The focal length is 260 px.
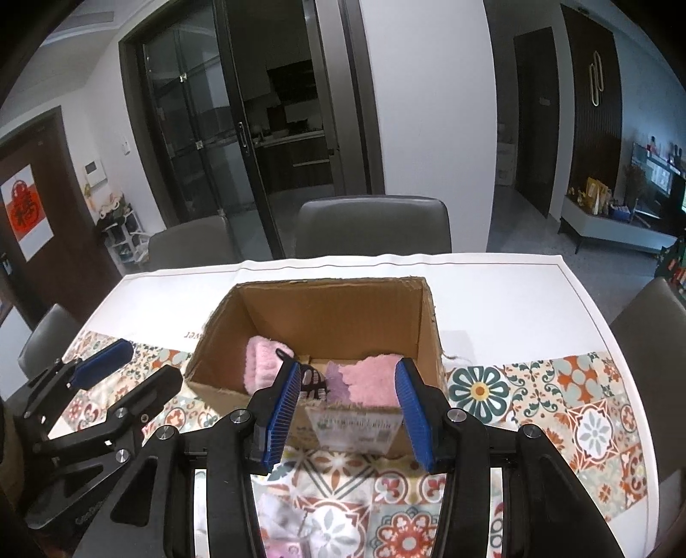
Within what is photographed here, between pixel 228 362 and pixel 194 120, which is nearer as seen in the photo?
pixel 228 362

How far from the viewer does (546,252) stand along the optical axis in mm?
1658

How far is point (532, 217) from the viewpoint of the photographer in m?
2.127

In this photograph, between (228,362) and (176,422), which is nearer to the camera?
(228,362)

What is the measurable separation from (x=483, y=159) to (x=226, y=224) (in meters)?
1.182

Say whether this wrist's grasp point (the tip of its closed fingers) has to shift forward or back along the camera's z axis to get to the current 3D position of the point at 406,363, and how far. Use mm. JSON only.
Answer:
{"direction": "back", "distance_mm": 18}

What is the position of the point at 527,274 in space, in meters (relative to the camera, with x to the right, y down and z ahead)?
(0.383, -0.044, 0.466)

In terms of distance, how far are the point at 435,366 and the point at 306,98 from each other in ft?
11.826

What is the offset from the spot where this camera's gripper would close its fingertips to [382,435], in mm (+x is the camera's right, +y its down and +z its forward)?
(30, 86, 79)

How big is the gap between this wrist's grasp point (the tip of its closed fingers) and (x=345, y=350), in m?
0.233

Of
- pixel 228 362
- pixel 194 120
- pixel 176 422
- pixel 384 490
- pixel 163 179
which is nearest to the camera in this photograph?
pixel 384 490

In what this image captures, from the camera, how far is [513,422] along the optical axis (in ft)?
0.857

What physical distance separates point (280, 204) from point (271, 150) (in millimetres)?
809

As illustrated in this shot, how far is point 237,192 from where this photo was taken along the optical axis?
1503 mm

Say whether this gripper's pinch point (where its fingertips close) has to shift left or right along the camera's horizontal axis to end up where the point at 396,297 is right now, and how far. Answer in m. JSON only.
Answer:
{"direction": "right", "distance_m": 0.053}

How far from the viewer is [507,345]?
35.3 cm

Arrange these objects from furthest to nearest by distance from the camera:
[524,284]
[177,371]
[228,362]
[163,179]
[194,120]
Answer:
[163,179] > [194,120] > [524,284] > [228,362] > [177,371]

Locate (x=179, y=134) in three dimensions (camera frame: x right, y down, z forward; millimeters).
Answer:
(-1083, -1040, 1216)

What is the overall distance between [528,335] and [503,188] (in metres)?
3.252

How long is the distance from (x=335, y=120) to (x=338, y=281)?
134.8 centimetres

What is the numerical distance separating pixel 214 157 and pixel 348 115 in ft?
2.820

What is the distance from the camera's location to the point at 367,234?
599mm

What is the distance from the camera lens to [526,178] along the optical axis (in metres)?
2.395

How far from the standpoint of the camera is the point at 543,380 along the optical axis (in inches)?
11.45

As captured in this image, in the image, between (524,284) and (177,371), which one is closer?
(177,371)

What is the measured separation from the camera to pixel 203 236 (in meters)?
0.677

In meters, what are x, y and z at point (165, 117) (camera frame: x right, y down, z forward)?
(-1.191, -1.167, 1.122)
